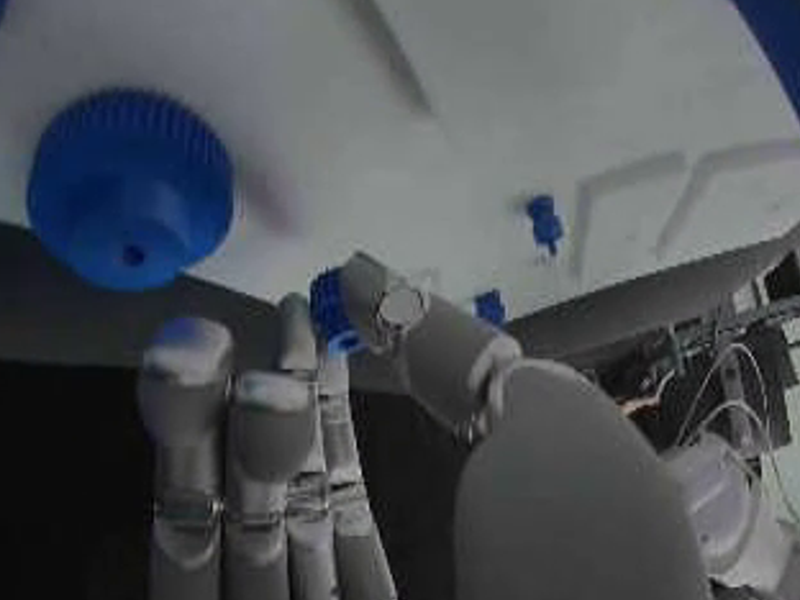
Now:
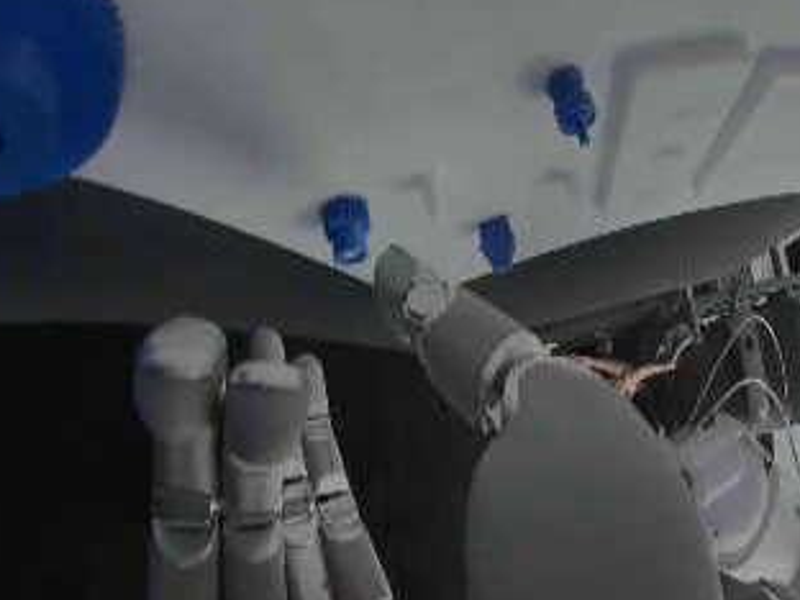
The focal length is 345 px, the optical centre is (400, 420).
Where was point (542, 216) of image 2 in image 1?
[527, 288]
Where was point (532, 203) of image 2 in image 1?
[518, 281]
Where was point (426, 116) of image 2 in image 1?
[437, 233]
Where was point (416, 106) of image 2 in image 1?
[430, 227]
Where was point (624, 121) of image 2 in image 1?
[587, 226]
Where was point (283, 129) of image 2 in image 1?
[331, 243]
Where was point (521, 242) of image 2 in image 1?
[510, 307]
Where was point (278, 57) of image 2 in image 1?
[337, 200]
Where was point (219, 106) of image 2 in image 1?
[287, 227]
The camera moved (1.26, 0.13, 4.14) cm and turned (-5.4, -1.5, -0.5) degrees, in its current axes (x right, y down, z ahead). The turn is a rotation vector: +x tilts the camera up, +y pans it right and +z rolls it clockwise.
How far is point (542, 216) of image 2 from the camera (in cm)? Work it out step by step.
In image 1: (527, 288)
Lens distortion: too large to triangulate
Depth ≈ 19.2 cm
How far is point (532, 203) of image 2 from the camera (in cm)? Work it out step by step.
In image 1: (518, 281)
Lens distortion: too large to triangulate
Depth ≈ 17.5 cm
